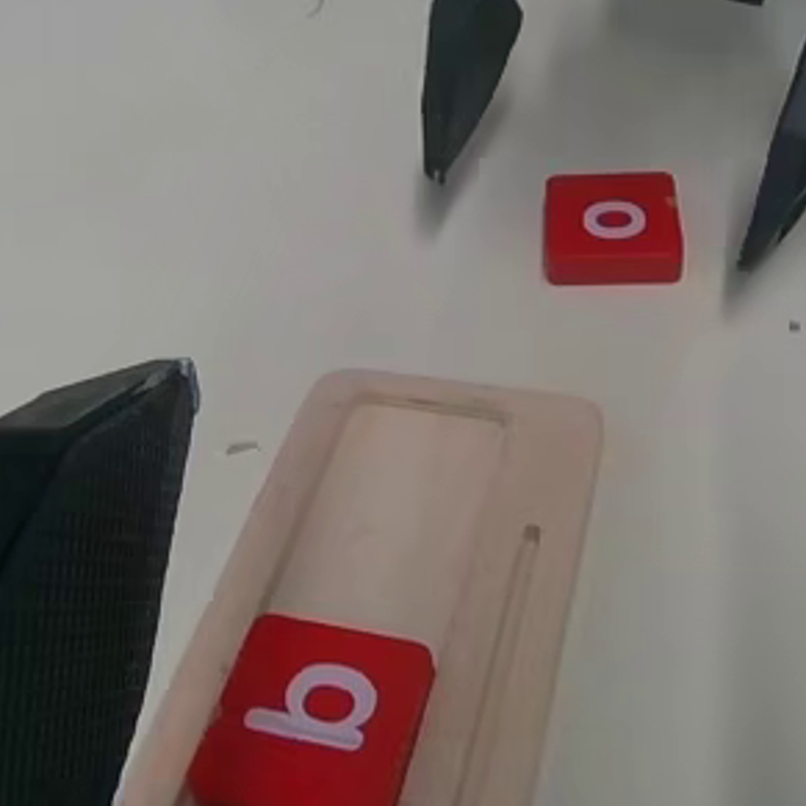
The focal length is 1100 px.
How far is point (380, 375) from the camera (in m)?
0.230
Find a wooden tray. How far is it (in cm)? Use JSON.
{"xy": [419, 511], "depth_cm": 20.4}
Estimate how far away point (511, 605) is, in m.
0.190
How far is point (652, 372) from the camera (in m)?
0.231
